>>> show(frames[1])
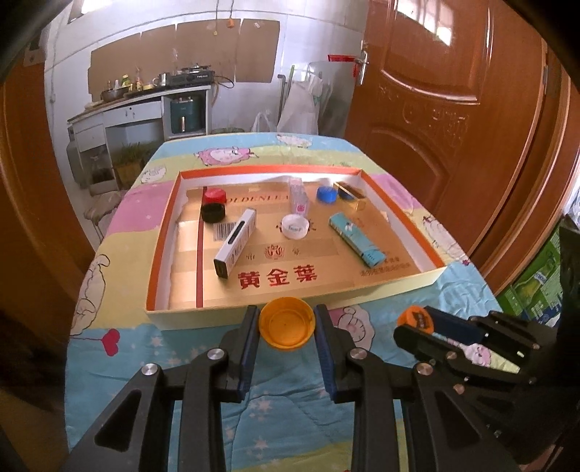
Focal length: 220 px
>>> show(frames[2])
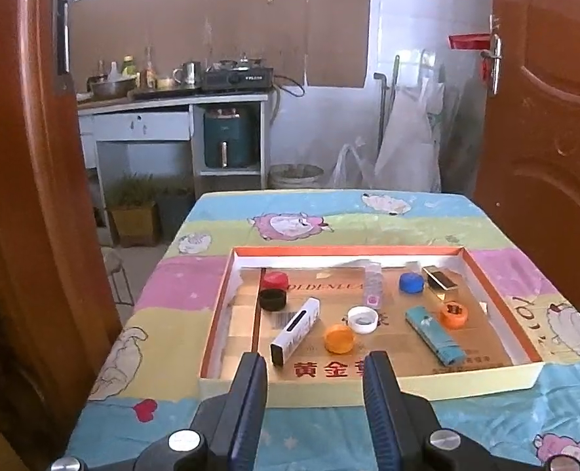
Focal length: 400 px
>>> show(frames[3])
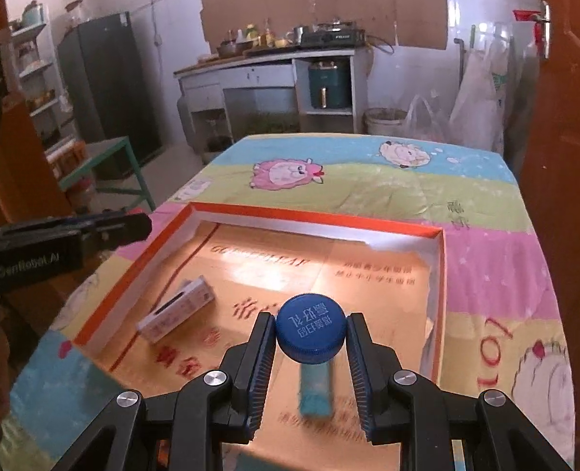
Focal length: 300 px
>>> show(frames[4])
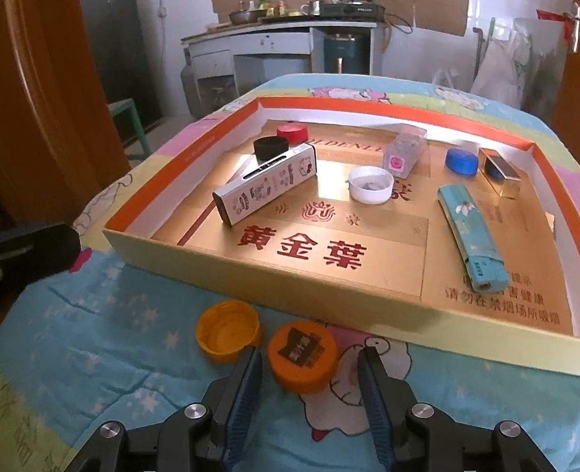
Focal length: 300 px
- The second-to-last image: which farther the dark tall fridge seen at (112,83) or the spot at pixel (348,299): the dark tall fridge seen at (112,83)
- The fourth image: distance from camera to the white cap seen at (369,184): 19.4 centimeters
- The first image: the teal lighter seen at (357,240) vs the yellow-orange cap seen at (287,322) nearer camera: the yellow-orange cap
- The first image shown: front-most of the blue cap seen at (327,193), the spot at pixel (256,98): the blue cap seen at (327,193)
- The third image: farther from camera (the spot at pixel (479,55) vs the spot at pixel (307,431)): the spot at pixel (479,55)
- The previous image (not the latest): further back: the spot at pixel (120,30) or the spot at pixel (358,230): the spot at pixel (120,30)
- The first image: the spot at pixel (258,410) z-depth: 12.9 centimeters
